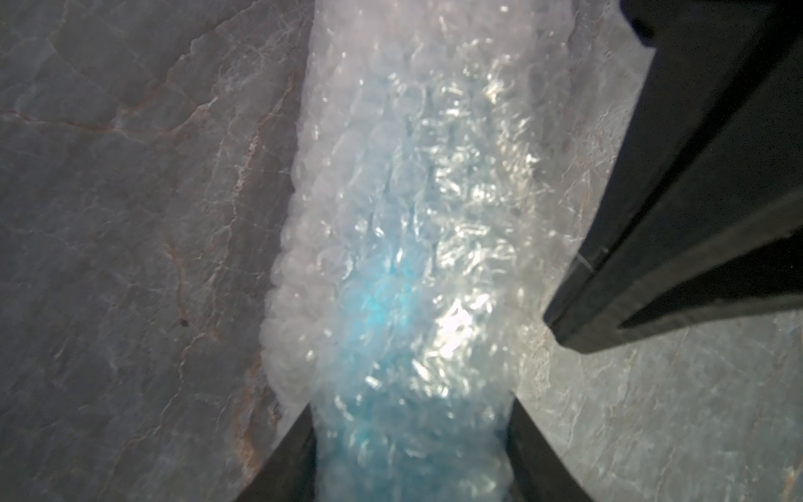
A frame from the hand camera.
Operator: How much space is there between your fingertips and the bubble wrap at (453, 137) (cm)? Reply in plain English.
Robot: The bubble wrap is 8 cm away.
